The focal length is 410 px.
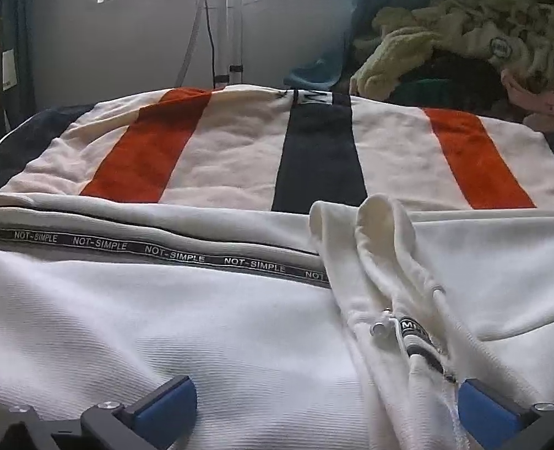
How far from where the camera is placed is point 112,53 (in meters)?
1.56

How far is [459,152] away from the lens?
20.90 inches

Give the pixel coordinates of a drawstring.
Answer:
(398, 331)

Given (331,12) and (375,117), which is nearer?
(375,117)

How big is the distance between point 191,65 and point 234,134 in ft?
3.90

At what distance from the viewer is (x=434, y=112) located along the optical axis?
63.2 centimetres

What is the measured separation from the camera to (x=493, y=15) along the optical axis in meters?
1.20

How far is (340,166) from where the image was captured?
1.564 feet

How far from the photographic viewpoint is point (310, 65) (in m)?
1.47

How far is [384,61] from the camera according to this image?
4.012 feet

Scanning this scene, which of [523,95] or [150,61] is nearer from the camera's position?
[523,95]

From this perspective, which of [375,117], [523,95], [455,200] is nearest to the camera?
[455,200]

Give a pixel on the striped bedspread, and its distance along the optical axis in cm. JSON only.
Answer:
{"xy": [226, 148], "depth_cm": 47.8}

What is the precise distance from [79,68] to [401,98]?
1.34m

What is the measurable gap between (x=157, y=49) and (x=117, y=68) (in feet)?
0.62

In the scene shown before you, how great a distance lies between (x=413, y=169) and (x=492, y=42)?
1.05m

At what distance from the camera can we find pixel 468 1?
4.095ft

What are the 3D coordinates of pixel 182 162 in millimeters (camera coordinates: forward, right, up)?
(442, -104, 70)

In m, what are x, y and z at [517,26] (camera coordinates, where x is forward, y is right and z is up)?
(1.159, 0.817, 0.746)
